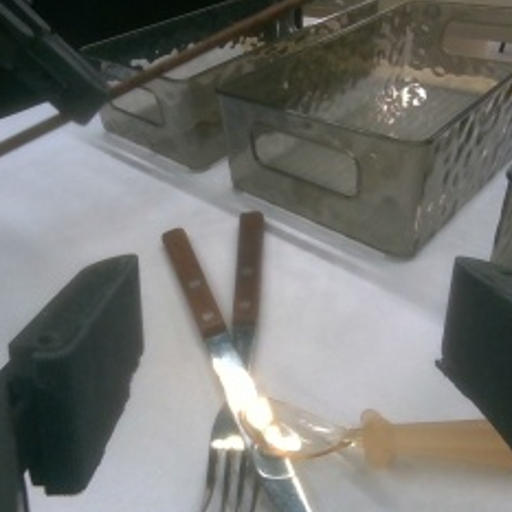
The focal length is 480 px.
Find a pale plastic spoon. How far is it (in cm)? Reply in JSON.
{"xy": [299, 436], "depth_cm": 20.3}
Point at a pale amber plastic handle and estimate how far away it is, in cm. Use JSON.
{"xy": [464, 442], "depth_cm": 18.0}
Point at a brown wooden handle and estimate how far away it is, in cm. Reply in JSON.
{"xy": [207, 313], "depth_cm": 25.1}
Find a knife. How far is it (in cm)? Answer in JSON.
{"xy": [275, 466], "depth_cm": 19.1}
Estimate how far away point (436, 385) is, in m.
0.21
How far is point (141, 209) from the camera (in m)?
0.35
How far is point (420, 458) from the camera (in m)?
0.19
